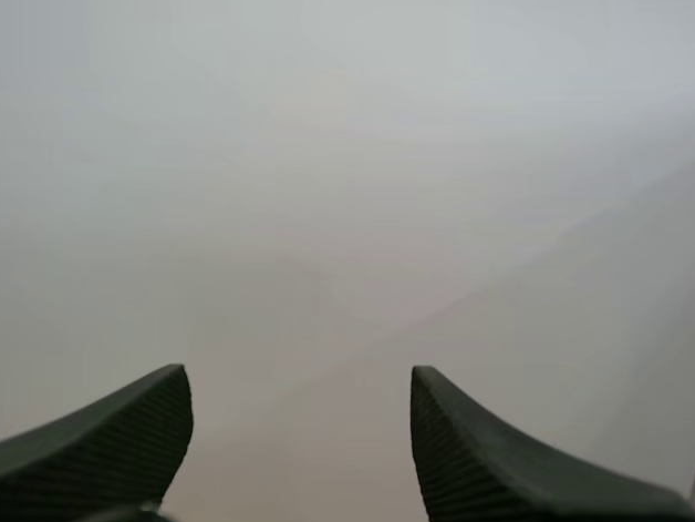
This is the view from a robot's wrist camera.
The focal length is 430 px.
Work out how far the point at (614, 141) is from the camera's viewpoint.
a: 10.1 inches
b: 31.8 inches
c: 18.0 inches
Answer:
c
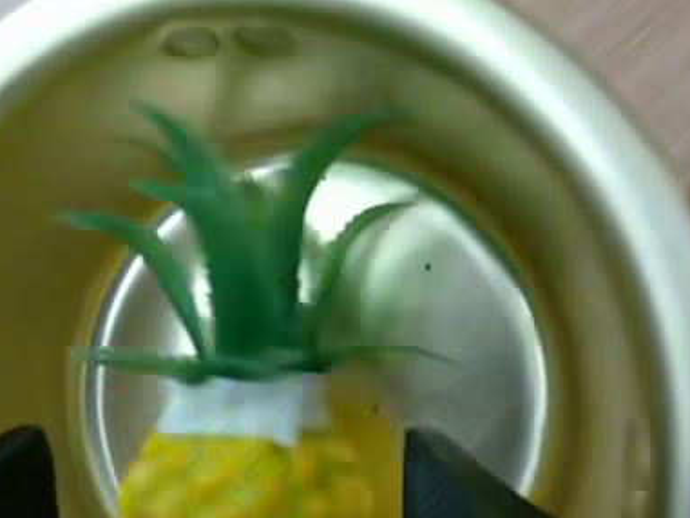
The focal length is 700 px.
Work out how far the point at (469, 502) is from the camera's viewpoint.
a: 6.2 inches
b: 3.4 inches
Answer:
b
